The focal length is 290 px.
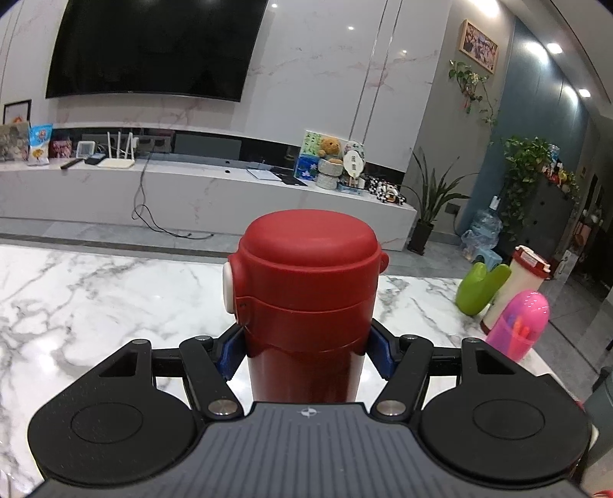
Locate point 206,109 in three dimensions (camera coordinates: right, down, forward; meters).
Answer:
(-0.549, -0.795, 1.337)

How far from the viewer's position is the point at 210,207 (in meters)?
1.375

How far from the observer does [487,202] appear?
215.3 centimetres

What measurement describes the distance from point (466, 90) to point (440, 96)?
0.272 meters

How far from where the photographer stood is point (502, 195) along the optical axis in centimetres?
211.8

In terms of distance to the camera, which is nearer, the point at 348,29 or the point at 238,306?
the point at 238,306

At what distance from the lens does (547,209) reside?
206.2cm

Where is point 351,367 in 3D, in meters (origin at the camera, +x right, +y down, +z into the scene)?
(0.018, 0.046, 0.113)

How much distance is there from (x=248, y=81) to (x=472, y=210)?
2.018 meters

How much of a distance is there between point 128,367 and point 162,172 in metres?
1.377

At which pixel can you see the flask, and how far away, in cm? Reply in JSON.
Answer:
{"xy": [307, 307], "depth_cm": 9.2}

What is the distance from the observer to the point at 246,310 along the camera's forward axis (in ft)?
0.337

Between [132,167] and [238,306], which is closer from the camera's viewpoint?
[238,306]

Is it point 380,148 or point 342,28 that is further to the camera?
point 380,148

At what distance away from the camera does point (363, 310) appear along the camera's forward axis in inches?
4.00

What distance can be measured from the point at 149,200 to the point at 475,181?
2.348m

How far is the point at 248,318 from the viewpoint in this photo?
0.344ft

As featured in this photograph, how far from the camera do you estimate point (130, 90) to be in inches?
42.20
